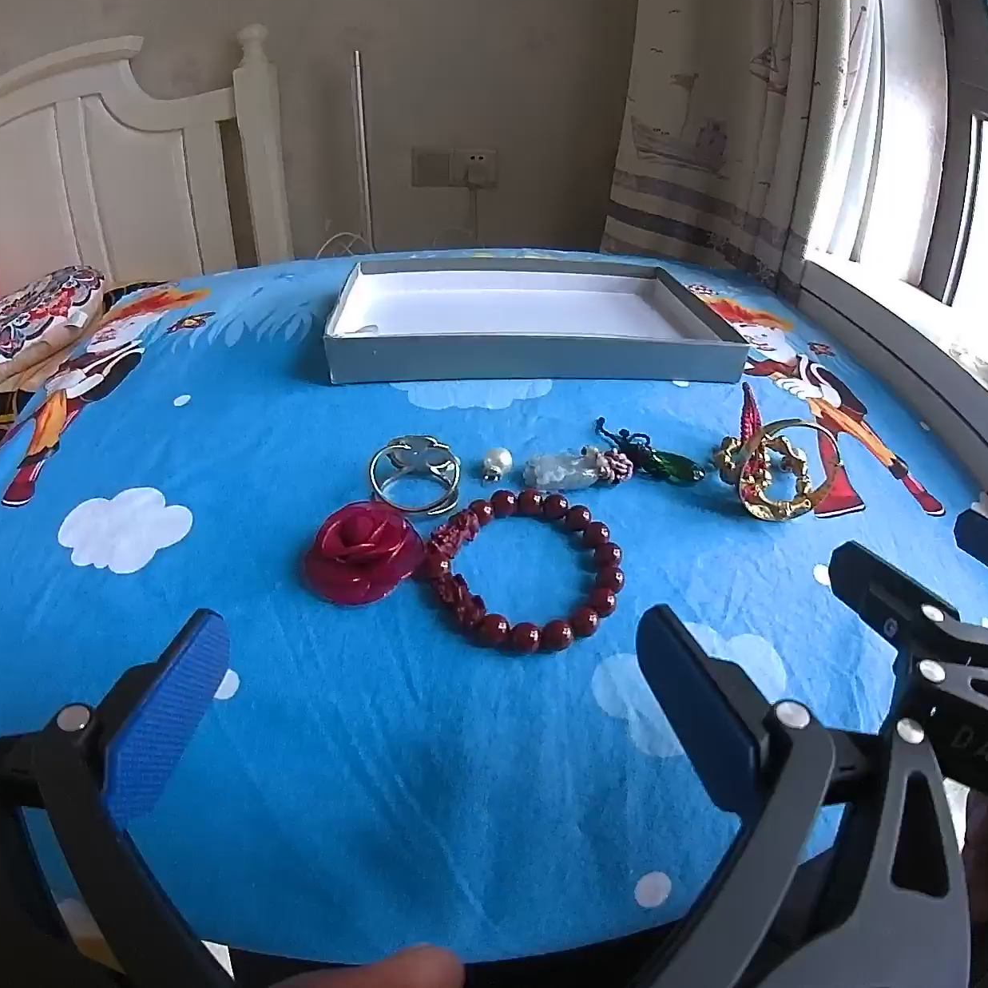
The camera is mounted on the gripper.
1. Tell me if the red rose brooch is wider than 2.6 cm.
Options: No | Yes
Yes
2. If I'm looking through this camera, how far away is the red rose brooch?
Options: 18.3 cm | 32.7 cm
18.3 cm
3. Which is the more faraway one, the patterned pillow located at (37, 319) or the grey box?
Options: the grey box | the patterned pillow
the patterned pillow
4. How far away from the viewer does the white headboard sit?
Options: 36.1 cm | 74.8 cm
74.8 cm
5. The blue cartoon bedspread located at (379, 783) is how far from the camera?
Options: 26.4 cm | 13.4 cm
13.4 cm
